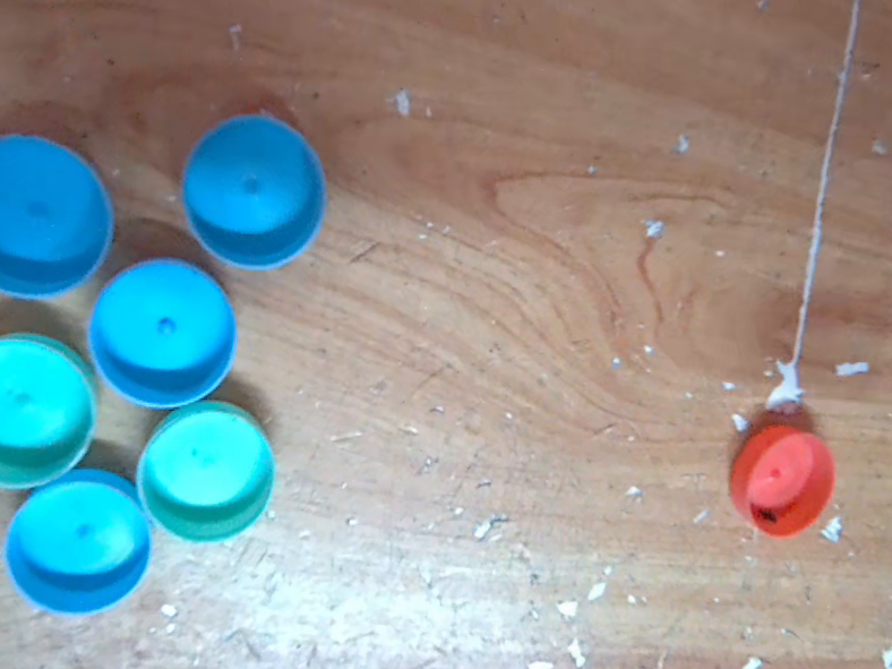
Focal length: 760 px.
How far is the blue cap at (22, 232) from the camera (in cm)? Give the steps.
Real span ~ 2.7 cm
Edges: (3, 292), (53, 143)
Apparent span = sqrt((53 - 3)**2 + (292 - 143)**2) = 157 px
Depth = focal length * real span / apparent span = 760 * 2.7 / 157 = 13.1 cm
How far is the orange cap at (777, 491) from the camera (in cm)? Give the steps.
Real span ~ 2.7 cm
Edges: (763, 531), (800, 431)
Apparent span = sqrt((800 - 763)**2 + (531 - 431)**2) = 107 px
Depth = focal length * real span / apparent span = 760 * 2.7 / 107 = 19.2 cm
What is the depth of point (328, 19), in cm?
14.6
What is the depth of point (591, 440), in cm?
18.4
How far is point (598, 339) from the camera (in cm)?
17.8
